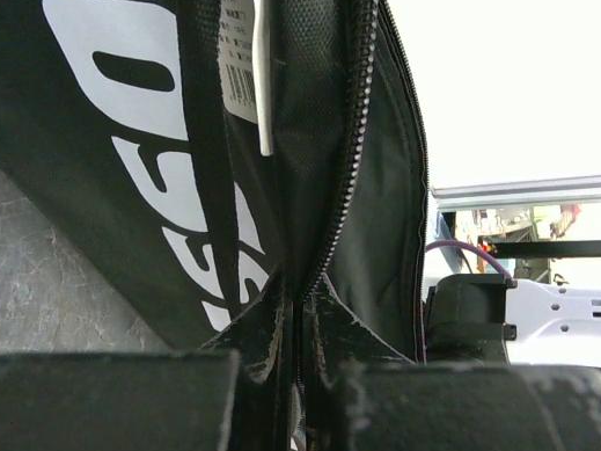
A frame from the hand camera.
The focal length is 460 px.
Tell me the distance between the camera and the point at 561,195. Report lengths in centimetres. No need to be exact. Answer: 71
Say the depth of the point at 581,73. Report lengths in centimetres. No need to be exact. Answer: 51
The point at 576,113 and the point at 579,313: which one is nearer to the camera? Answer: point at 579,313
Is the point at 589,154 nearer to the camera than the point at 171,394, or the other way round? Answer: point at 171,394
depth from camera for the point at 56,206
Report lengths in centimetres. No need to be exact. Answer: 20
What is the distance between the point at 171,394 and the point at 579,313, measured point to point in centimetres? No need to be exact. Answer: 40
